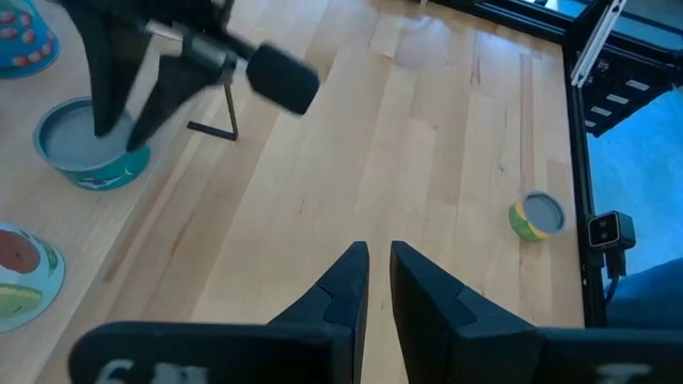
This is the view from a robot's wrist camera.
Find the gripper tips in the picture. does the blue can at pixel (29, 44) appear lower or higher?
higher
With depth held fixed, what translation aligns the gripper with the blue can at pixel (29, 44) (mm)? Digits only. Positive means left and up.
(+269, +76)
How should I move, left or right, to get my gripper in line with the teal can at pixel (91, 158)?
left
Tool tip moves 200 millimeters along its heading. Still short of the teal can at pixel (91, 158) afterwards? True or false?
false
